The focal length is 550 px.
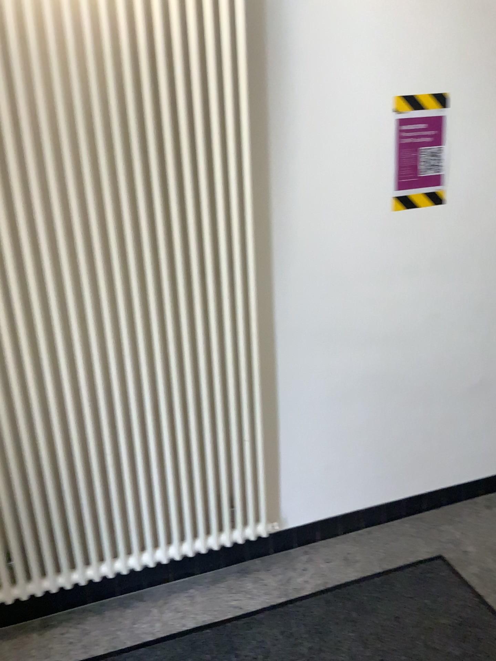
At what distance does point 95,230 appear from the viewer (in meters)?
1.58

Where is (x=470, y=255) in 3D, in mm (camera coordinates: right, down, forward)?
(828, -251, 2039)

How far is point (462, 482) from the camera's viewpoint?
2.33 m

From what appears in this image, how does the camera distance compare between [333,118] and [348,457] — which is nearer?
[333,118]

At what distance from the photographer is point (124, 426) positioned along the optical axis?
177 centimetres

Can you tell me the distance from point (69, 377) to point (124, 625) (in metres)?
0.87

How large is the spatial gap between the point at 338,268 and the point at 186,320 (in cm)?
56

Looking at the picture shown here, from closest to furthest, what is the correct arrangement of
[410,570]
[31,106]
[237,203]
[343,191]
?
[31,106], [237,203], [343,191], [410,570]

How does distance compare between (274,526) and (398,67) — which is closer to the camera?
(398,67)

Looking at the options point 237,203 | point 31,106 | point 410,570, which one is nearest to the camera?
point 31,106

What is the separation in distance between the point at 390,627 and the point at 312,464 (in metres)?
0.58

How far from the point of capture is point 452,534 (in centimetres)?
217

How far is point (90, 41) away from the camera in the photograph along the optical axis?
145 centimetres

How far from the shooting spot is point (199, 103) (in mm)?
1539

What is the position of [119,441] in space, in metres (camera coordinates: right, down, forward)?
(-0.41, 0.38, 1.78)

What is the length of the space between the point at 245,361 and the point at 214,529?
25.5 inches

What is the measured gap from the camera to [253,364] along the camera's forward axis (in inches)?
72.0

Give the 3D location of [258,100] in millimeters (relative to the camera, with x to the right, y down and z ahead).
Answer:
(34, -669, 1654)

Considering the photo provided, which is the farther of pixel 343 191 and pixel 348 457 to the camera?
pixel 348 457

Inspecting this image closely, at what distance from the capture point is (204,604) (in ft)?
6.24

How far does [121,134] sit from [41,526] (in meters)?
1.25

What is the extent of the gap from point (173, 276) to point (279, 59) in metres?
0.72

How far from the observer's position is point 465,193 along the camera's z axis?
1962mm
